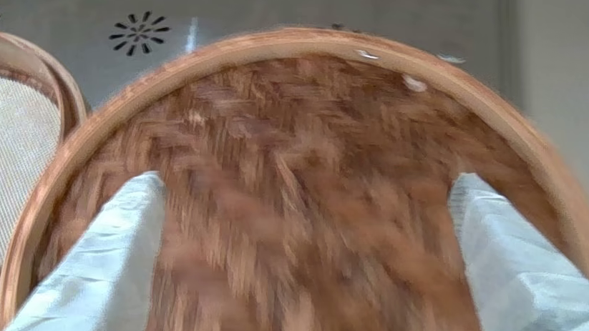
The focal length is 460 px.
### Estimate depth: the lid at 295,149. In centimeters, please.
25.7 centimeters

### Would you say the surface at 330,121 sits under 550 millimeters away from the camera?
Yep

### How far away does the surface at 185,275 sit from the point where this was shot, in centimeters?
21.7 centimeters

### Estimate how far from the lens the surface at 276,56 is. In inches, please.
11.6 inches

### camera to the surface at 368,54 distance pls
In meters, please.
0.285 meters

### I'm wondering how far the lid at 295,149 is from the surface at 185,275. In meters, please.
0.091 meters

